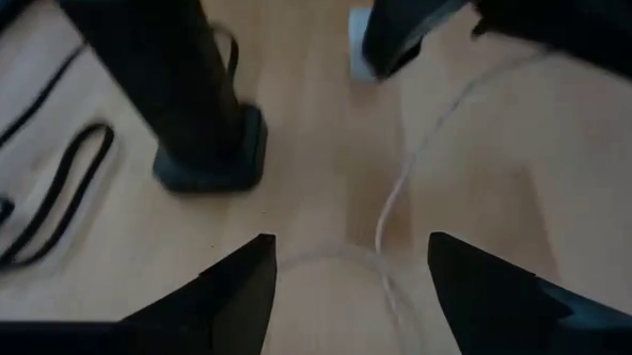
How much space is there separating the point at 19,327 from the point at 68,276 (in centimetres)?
25.5

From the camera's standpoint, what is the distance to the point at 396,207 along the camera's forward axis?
0.250 metres

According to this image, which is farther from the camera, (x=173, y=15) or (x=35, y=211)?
(x=35, y=211)

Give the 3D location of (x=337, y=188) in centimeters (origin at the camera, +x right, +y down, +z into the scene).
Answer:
(1.7, 0.8, 26.4)

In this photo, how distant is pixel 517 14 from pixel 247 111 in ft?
0.635

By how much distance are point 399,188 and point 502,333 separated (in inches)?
7.63

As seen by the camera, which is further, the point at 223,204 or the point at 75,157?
the point at 75,157

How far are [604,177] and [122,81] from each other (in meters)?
0.326

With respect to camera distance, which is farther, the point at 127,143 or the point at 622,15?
the point at 127,143

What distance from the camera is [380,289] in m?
0.218

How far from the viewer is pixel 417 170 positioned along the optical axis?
10.49 inches

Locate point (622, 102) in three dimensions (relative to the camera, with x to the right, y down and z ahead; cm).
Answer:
(25.7, -6.3, 28.7)

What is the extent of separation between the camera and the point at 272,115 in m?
0.312

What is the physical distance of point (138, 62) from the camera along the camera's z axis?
0.178 m

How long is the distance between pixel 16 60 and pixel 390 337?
489 mm

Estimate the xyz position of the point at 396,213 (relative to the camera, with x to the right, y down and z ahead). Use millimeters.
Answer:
(58, 26, 247)

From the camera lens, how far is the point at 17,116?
34.1 centimetres

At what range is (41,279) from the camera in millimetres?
240

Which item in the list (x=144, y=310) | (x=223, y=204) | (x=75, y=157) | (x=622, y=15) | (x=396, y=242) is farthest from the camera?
(x=75, y=157)

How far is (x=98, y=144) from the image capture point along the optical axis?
0.309 m

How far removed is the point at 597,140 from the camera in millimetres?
267

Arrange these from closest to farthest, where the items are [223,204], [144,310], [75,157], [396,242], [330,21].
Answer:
[144,310] → [396,242] → [223,204] → [75,157] → [330,21]

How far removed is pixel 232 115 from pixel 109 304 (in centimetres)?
15.1
